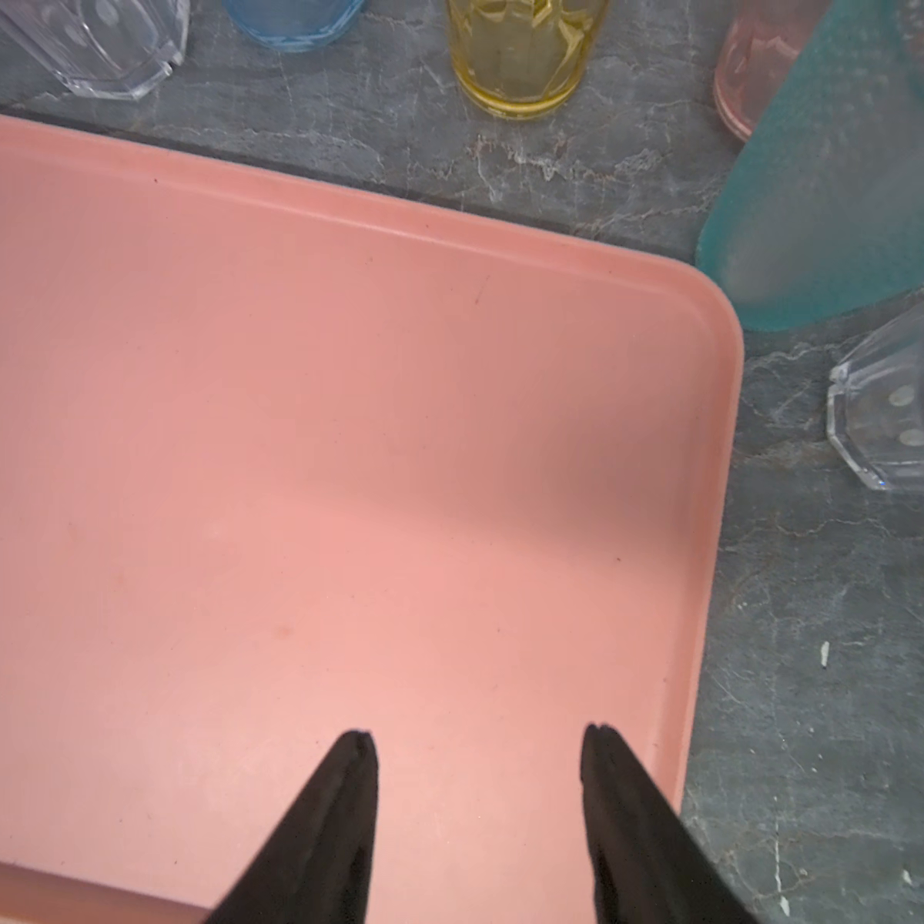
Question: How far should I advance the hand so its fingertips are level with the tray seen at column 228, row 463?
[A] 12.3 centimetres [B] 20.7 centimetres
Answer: A

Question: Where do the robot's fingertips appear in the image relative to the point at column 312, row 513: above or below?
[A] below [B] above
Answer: A

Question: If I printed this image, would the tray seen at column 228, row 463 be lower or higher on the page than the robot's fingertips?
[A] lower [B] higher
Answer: B

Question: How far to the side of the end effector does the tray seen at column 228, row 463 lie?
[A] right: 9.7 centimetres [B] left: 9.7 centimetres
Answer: B

